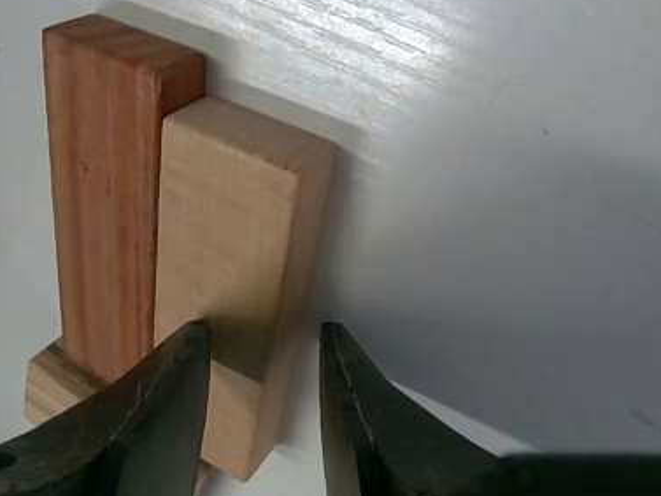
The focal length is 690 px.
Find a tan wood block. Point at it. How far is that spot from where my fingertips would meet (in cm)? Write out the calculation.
Where the fingertips would meet: pixel (262, 336), depth ≈ 14.9 cm
Tan wood block: pixel (244, 176), depth ≈ 12.2 cm
Ahead = object depth - fingertip depth = 12.2 - 14.9 = -2.7 cm
Right of the fingertips ≈ -0.2 cm
Down from the fingertips ≈ -3.2 cm
Distance = √(ahead² + right² + down²) = √((-2.7)² + (-0.2)² + (-3.2)²) = 4.2 cm
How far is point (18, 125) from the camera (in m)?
0.171
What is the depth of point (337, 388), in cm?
10.7
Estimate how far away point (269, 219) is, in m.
0.124
